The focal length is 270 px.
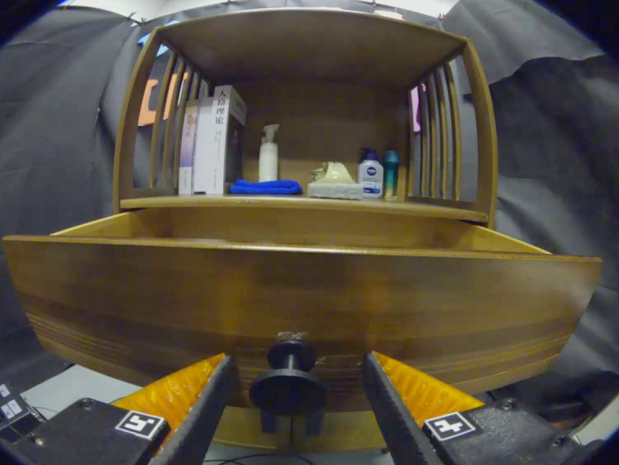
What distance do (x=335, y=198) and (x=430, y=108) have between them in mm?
378

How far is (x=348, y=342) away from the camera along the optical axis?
0.456 feet

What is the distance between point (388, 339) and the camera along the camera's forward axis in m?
0.140

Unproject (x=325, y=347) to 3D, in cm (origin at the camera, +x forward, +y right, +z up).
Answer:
(13.9, 0.9, -7.5)

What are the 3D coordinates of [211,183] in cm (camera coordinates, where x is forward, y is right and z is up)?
(50.1, -19.5, 11.6)

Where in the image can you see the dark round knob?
(289, 375)

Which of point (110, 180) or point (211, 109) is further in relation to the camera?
point (110, 180)

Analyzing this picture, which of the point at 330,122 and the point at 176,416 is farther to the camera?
the point at 330,122

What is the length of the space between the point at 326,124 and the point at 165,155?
0.404 meters

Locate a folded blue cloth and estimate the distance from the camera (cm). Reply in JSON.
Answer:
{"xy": [265, 188], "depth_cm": 51.8}

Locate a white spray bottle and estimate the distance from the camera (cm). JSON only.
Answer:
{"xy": [268, 152], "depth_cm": 60.9}

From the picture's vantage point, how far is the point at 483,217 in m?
0.323

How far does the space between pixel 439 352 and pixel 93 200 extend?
131.9 centimetres

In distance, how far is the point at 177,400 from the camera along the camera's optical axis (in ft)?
0.257

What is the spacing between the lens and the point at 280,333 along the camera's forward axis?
0.448 ft

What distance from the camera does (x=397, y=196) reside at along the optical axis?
0.670m

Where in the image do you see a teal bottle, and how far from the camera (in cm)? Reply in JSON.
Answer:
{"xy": [392, 174], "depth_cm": 64.3}

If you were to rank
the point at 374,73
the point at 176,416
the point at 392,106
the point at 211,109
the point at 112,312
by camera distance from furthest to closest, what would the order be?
the point at 392,106, the point at 374,73, the point at 211,109, the point at 112,312, the point at 176,416

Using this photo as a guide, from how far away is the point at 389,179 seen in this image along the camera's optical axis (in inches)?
25.46

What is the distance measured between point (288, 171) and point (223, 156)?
20.6cm

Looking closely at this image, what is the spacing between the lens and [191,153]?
49.1 cm
